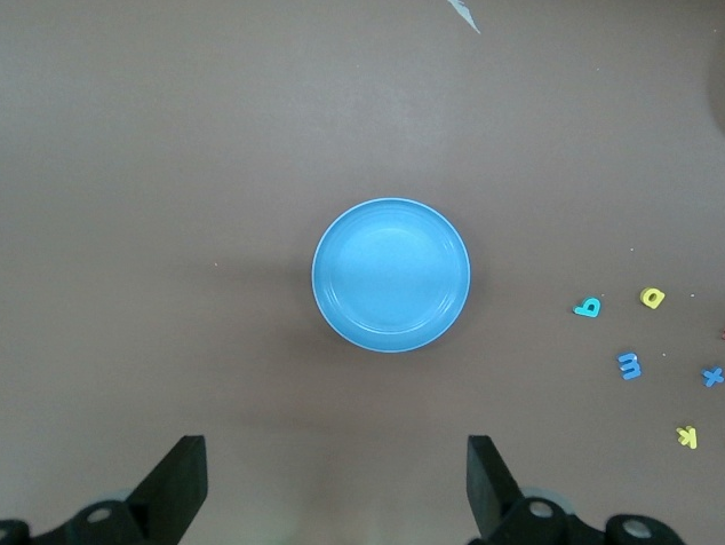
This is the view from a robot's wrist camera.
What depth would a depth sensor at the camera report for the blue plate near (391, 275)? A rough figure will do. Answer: 0.57 metres
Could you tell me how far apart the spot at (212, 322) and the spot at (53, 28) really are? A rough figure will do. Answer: 0.39 metres
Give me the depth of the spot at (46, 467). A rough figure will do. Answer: 0.63 metres
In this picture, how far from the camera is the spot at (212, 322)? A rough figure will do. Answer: 0.59 metres
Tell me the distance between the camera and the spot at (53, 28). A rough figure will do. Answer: 0.52 metres
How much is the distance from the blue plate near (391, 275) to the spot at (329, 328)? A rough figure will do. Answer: 0.11 metres
